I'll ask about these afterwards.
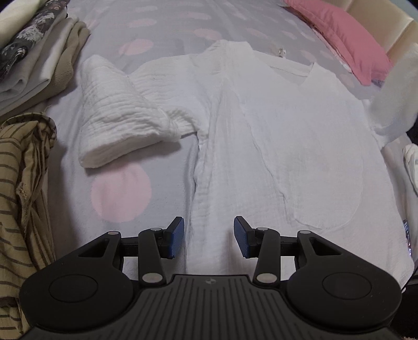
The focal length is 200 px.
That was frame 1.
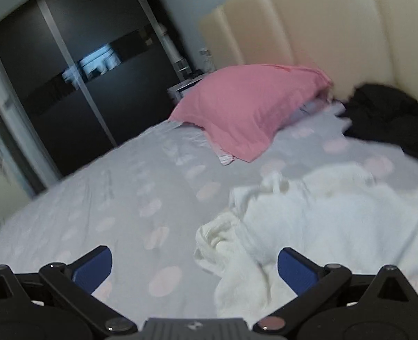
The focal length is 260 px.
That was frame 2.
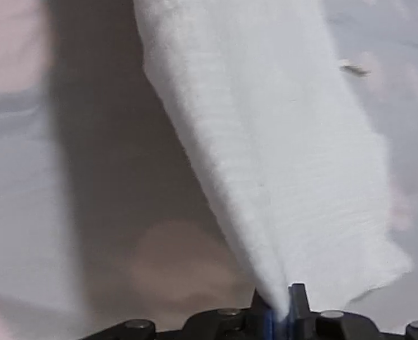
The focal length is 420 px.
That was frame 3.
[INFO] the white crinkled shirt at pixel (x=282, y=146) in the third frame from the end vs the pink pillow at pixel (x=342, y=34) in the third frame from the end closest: The white crinkled shirt.
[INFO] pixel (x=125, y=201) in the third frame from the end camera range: 18.3 cm.
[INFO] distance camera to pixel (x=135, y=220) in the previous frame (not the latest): 52.1 cm.
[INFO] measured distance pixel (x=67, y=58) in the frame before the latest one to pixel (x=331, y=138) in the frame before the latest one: 203.6 cm.
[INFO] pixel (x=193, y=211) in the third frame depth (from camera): 23.3 cm.
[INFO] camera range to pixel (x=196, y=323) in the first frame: 4.1 cm.
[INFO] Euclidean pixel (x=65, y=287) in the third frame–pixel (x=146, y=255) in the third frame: 4.7 cm.
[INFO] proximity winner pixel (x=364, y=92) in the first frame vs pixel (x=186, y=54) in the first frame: Pixel (x=186, y=54) in the first frame.
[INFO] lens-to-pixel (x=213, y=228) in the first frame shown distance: 19.0 cm.
